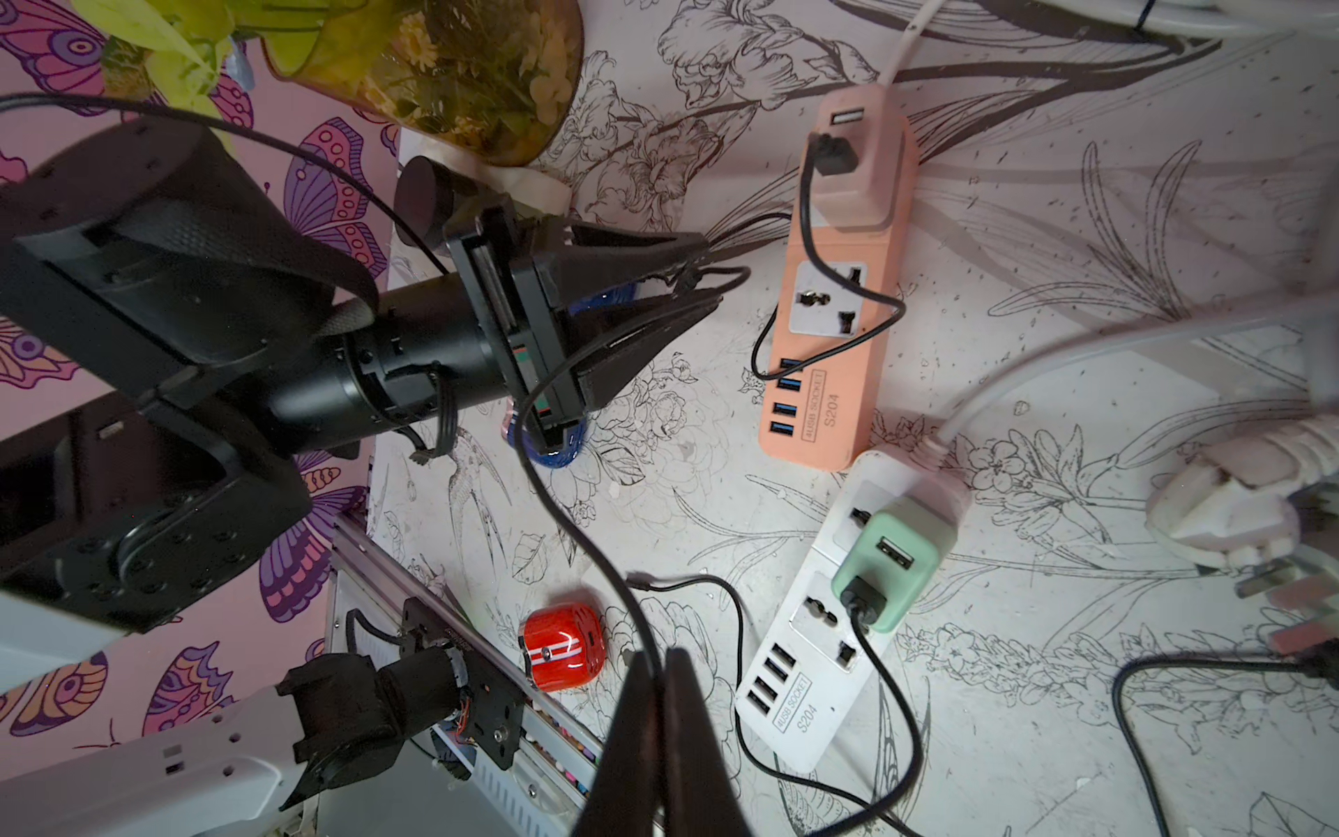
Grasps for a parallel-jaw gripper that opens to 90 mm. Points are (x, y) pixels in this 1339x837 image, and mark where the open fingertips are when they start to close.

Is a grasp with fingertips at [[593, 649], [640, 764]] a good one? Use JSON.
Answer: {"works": false, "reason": "finger_hits_object"}

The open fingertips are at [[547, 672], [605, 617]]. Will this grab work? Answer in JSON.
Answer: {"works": true}

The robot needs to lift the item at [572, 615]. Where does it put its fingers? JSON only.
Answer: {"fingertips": [[553, 588], [591, 695]]}

